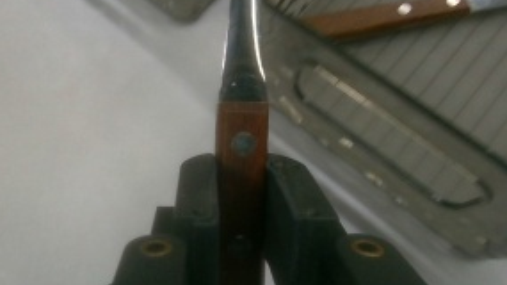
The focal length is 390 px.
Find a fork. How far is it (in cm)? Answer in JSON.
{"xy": [241, 123], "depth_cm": 8.4}
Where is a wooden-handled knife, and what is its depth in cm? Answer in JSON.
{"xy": [434, 6], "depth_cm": 20.8}
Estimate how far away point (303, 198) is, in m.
0.077
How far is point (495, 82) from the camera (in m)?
0.205
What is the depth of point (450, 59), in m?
0.210
